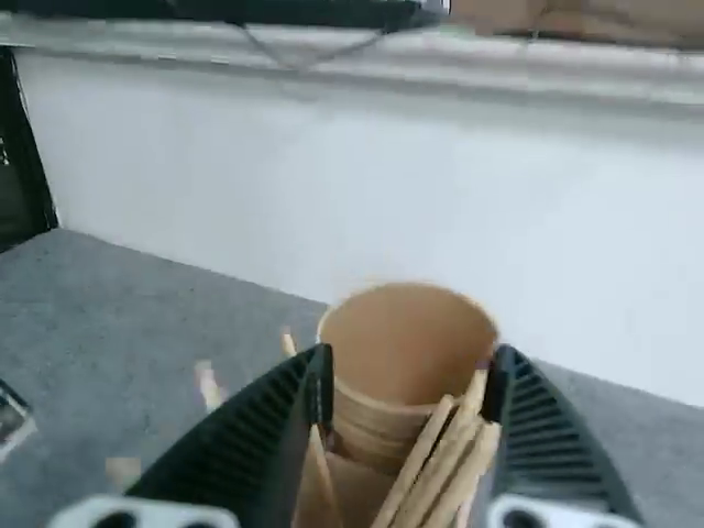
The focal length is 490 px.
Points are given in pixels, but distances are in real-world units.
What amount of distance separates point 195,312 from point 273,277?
0.089 m

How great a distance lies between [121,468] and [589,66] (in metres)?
0.405

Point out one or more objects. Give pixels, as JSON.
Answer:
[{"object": "wooden chopsticks", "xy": [439, 463]}]

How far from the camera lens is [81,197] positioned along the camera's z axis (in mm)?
619

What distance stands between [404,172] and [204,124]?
212 millimetres

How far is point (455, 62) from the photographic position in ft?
1.131

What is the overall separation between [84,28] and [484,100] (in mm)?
386

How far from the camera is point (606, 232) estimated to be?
0.376 metres

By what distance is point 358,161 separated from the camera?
43.8 cm

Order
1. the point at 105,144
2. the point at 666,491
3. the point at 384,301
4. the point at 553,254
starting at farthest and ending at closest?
the point at 105,144 > the point at 553,254 > the point at 666,491 > the point at 384,301

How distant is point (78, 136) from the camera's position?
575 millimetres

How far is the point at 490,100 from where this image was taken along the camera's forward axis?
369 mm

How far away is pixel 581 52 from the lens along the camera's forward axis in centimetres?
30.7

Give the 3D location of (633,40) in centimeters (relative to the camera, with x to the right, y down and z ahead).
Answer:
(15.9, -13.4, 29.6)

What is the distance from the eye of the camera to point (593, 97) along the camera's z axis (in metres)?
0.333

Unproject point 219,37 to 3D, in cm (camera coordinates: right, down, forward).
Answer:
(-12.1, -18.8, 41.4)

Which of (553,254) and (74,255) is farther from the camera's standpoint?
(74,255)

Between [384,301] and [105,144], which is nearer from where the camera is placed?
[384,301]
